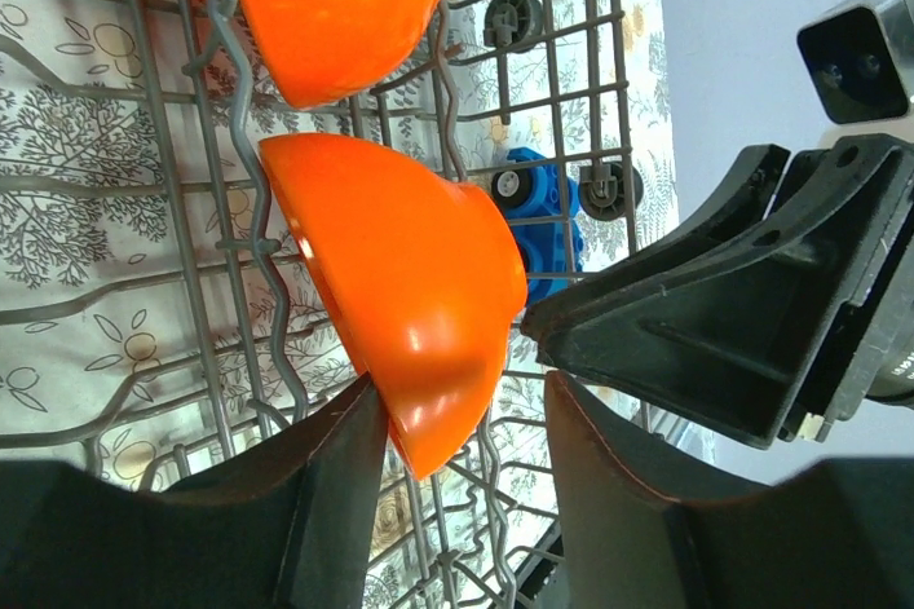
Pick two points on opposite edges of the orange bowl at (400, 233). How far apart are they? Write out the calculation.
True size ≈ 8.6 cm
Edge pixels: (353, 138), (485, 409)
Size in pixels = √((485 − 353)² + (409 − 138)²) = 301 px
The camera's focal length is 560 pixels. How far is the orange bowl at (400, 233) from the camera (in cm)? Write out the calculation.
Distance = focal length × true size ÷ size in pixels = 560 × 8.6 ÷ 301 = 16.0 cm
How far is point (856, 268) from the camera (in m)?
0.161
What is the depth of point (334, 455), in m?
0.088
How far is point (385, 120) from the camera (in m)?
0.258
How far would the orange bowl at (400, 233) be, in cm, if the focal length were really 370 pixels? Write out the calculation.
Distance = focal length × true size ÷ size in pixels = 370 × 8.6 ÷ 301 = 10.6 cm
